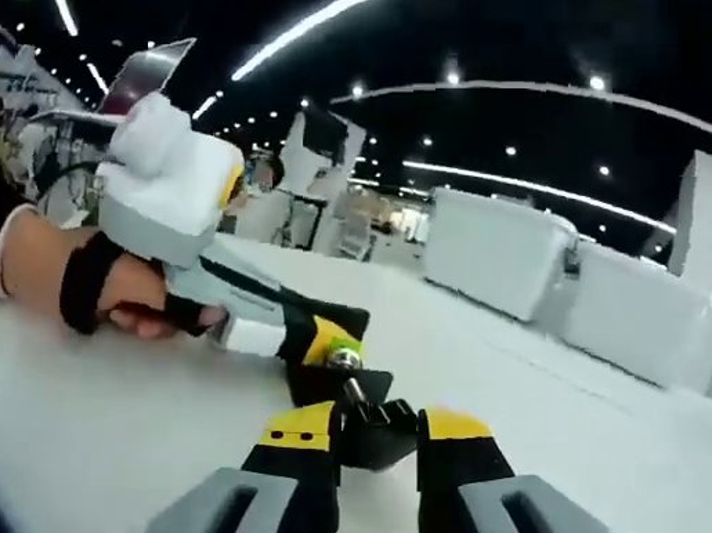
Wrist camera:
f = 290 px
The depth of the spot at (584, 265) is twenty inches.
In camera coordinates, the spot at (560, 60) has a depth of sixty-six inches.
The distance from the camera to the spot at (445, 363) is eleven inches.
